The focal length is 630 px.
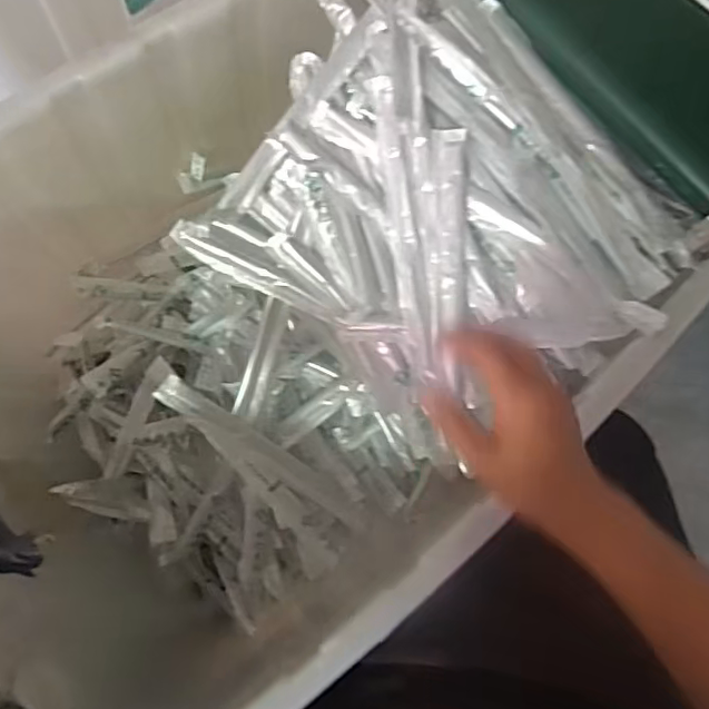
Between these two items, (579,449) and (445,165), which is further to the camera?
(445,165)

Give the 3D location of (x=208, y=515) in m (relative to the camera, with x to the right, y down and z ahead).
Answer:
(-0.167, 0.178, 0.711)

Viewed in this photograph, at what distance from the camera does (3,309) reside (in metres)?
0.691

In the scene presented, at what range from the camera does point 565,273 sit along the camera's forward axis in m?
0.526

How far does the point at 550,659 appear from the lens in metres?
0.466

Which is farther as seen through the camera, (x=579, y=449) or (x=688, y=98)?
(x=688, y=98)

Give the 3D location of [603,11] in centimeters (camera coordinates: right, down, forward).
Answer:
(20.8, -29.2, 53.4)

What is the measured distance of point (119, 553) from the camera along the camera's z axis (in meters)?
0.730

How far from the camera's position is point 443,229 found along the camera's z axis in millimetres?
546

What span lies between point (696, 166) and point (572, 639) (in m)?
0.370

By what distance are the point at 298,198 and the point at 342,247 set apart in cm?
6.0

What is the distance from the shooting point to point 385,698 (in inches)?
19.16

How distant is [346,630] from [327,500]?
0.819ft

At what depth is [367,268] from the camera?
22.50 inches

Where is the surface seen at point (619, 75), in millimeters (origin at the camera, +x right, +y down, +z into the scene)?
(219, -236, 534)

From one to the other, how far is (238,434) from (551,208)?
0.368m

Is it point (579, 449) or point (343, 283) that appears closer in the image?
point (579, 449)

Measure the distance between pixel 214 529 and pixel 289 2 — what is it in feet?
1.854

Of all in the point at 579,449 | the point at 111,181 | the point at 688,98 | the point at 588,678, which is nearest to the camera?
the point at 579,449

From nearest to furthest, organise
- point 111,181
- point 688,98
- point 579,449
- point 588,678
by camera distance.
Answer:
point 579,449
point 588,678
point 688,98
point 111,181

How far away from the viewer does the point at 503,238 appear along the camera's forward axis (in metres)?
0.550

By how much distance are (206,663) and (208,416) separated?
0.776ft

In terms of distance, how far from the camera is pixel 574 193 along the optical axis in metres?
0.517
